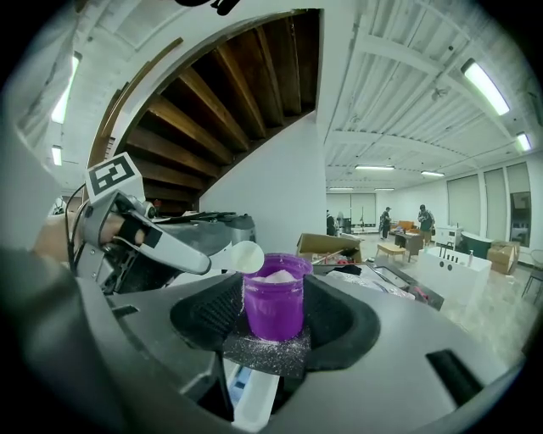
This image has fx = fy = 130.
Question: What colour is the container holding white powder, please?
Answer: The container is purple.

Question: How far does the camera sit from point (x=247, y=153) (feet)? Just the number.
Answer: 5.2

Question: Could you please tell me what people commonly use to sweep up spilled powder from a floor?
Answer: A broom and dustpan

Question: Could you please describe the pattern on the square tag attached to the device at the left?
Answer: Blocky black-and-white squares

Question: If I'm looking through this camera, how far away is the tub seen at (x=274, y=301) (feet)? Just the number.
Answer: 0.7

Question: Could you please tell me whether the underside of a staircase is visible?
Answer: Yes, the underside of a staircase can be seen at the top left.

